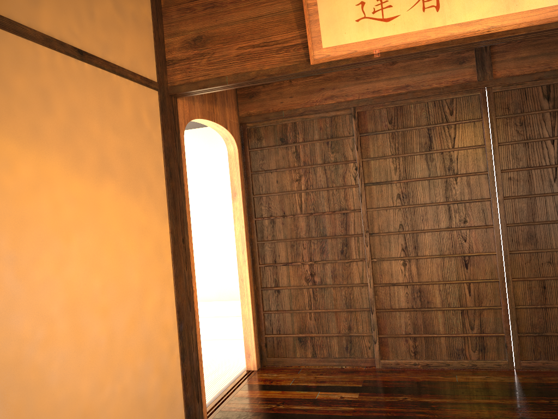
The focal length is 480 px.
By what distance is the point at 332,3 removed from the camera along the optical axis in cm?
253

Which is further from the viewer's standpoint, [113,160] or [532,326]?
[532,326]

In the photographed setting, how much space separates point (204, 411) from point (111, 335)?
1068 mm

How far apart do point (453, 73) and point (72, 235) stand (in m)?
2.81

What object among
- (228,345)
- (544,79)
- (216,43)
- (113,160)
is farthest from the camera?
(228,345)

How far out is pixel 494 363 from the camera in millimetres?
3427

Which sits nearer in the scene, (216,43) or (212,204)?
(216,43)

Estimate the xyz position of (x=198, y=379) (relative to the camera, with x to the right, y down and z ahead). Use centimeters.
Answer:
(-48, 110, 289)

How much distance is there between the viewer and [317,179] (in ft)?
12.7

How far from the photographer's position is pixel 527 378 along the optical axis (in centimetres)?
321

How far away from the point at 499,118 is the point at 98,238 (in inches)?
110

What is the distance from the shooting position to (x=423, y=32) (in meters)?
2.44

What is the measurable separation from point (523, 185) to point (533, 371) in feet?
4.21

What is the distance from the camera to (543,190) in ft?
11.0

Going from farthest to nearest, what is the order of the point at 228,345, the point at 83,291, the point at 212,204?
1. the point at 212,204
2. the point at 228,345
3. the point at 83,291

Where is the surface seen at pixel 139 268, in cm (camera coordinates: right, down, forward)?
(-70, 37, 243)

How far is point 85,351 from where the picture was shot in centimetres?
200

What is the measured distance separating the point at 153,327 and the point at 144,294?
185 millimetres

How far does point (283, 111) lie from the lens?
3868 mm

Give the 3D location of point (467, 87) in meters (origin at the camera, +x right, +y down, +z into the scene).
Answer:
(1.35, -0.78, 3.47)

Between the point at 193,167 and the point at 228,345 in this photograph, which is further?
the point at 193,167

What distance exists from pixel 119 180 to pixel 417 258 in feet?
7.39

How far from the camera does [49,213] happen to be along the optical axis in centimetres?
189
